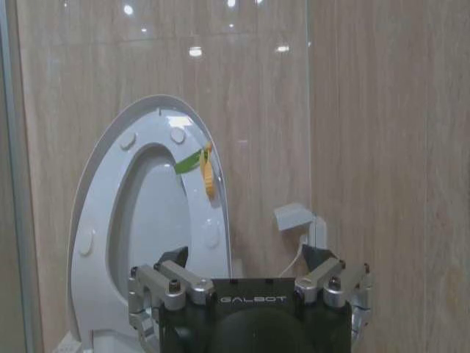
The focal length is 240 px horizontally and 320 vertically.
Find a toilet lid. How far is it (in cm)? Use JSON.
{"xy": [133, 161], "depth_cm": 60.7}
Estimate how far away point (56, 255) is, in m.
0.90
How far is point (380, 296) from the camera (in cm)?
53.7
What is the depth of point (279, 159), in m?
0.89
